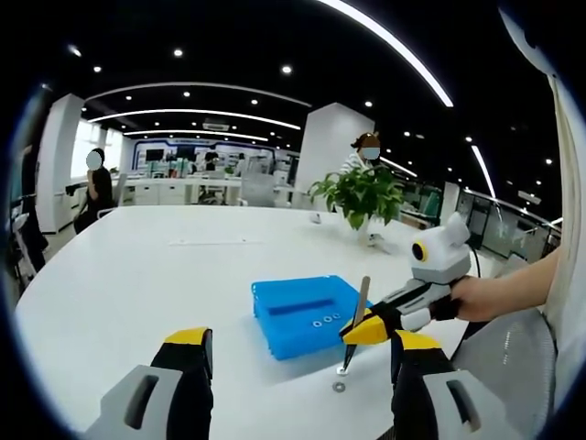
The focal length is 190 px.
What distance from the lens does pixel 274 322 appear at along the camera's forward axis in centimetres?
28.0

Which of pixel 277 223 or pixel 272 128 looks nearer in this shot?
pixel 277 223

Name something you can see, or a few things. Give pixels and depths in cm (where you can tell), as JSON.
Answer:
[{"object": "container", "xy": [285, 335]}, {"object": "tweezers", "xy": [359, 307], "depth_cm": 20.1}, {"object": "potted plant", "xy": [362, 196], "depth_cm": 66.6}]

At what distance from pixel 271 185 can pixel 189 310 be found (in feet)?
7.272

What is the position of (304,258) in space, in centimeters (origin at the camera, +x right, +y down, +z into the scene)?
(0.0, 5.6, 55.4)

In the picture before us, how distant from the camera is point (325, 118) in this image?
9.828ft

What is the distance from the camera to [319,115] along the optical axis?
316.3cm

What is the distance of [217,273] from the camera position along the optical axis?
384 millimetres

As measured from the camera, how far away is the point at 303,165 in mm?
3514

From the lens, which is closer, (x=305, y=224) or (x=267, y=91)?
(x=305, y=224)

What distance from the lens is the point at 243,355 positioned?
210 millimetres

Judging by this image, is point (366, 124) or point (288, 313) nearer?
point (288, 313)

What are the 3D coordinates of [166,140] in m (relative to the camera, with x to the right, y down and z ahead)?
(-3.878, -2.749, 3.861)

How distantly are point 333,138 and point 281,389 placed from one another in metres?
3.283

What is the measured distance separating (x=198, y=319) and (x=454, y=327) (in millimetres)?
505

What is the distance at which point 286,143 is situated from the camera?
4.756m

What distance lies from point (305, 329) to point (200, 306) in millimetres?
177

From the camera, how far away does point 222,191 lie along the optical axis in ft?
14.170
